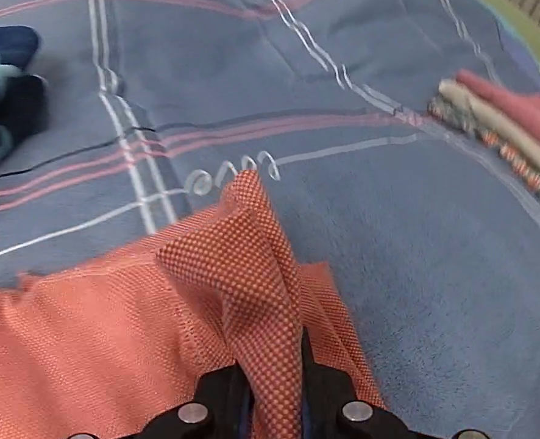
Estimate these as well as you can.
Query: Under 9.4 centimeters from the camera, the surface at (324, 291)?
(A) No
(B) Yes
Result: A
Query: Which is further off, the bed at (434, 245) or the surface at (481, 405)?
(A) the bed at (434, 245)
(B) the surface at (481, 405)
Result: A
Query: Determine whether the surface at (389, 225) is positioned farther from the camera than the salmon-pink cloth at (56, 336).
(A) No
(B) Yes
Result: B
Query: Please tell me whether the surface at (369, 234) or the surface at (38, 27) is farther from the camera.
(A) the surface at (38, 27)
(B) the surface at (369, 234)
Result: A
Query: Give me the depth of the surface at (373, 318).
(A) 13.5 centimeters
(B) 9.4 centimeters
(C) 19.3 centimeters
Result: C
